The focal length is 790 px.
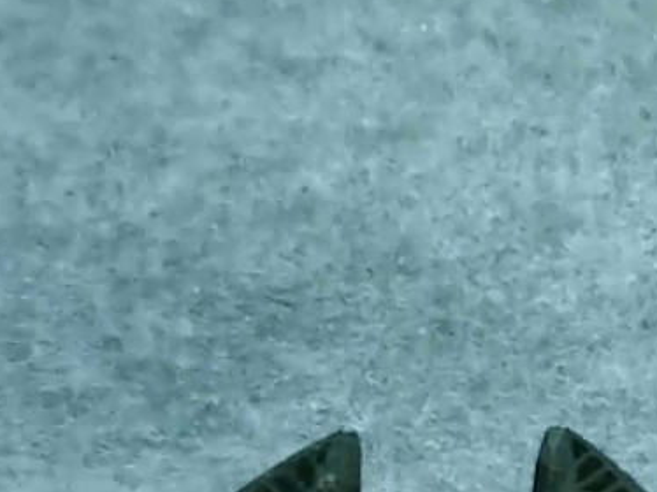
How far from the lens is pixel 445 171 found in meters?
0.167

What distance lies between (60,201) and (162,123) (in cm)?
2.6

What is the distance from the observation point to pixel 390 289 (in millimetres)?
167

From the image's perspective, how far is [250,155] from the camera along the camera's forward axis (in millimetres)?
170

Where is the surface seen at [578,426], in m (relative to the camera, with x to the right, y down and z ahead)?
(0.054, 0.039, 0.164)

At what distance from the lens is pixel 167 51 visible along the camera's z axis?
0.564 ft

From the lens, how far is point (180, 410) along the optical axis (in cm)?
17.1

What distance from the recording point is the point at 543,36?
0.166 metres

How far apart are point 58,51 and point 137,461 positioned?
0.086m

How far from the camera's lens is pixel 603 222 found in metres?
0.164

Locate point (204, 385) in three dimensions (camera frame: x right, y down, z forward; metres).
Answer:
(-0.026, 0.030, 0.170)

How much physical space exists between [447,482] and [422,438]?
0.011 m

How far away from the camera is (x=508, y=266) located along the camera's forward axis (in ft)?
0.542

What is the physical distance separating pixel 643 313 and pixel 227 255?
3.52 inches

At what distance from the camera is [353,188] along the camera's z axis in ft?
0.552

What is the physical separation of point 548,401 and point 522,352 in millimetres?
12

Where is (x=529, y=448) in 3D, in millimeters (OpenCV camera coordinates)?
(43, 44, 165)

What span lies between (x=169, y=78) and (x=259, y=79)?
0.018 metres
